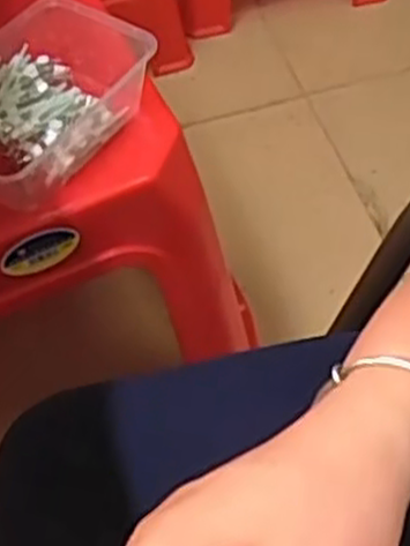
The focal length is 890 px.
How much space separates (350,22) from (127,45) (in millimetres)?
793

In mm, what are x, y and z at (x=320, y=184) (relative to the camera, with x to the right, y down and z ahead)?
(162, -124, 1237)

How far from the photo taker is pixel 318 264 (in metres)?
1.147

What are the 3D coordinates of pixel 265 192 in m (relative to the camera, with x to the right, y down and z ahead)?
(0.083, -0.112, 1.228)

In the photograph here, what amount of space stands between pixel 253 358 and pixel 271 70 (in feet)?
2.814

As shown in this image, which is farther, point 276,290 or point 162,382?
point 276,290

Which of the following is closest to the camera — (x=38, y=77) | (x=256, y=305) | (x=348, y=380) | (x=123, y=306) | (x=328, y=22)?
(x=348, y=380)

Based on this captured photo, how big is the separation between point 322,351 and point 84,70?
1.017 feet

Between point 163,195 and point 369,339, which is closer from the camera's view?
point 369,339

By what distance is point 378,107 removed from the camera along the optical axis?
1.316 meters

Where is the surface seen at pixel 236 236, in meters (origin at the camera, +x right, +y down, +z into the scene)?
(0.041, -0.048, 1.161)

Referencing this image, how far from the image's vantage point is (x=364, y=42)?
1365mm

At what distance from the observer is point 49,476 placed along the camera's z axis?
1.848 ft

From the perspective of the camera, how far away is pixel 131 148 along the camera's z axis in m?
0.695

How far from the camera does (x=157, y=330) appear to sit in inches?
40.27

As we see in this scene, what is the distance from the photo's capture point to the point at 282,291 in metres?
1.130

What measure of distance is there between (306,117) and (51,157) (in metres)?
0.718

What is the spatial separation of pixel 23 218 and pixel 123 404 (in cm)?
16.7

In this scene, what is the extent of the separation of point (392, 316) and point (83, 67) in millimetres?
440

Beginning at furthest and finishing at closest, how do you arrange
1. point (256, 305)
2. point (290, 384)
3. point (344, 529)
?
1. point (256, 305)
2. point (290, 384)
3. point (344, 529)

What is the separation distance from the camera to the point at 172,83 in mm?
1343

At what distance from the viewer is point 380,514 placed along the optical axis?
0.280 m

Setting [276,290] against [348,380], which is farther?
[276,290]
